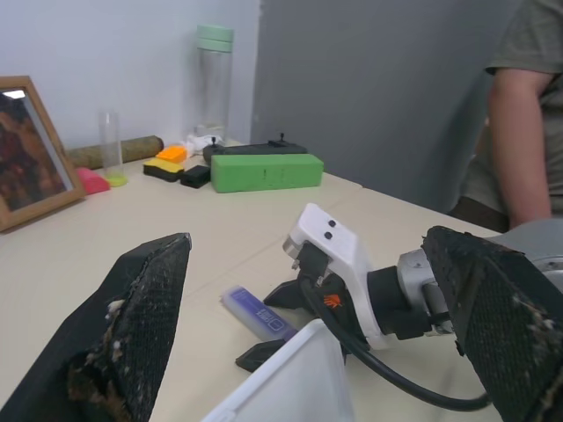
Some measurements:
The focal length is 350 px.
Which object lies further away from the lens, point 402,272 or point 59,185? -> point 59,185
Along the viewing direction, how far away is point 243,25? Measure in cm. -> approx. 85.5 centimeters
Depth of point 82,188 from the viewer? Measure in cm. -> approx. 52.3 centimeters
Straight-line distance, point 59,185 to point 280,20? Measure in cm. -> approx. 65.7 centimeters
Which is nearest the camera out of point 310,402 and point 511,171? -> point 310,402
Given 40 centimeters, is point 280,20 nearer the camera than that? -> nope
